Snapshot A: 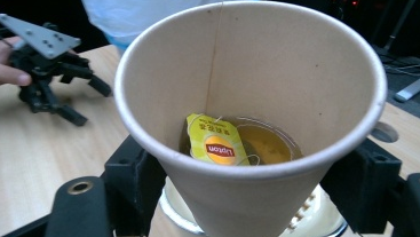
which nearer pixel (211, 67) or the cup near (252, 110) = pixel (211, 67)
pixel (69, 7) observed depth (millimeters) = 1373
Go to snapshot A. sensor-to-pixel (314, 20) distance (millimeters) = 80
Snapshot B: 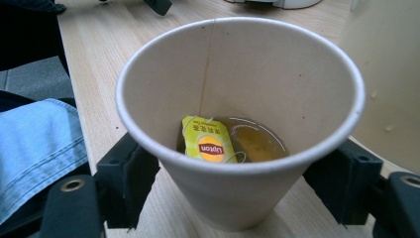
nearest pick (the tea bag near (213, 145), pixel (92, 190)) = pixel (92, 190)
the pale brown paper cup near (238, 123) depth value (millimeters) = 125
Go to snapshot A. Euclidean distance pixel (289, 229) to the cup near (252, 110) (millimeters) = 105
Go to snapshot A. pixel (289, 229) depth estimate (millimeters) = 182
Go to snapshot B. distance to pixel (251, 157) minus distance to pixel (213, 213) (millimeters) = 28
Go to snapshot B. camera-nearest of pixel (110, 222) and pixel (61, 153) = pixel (110, 222)
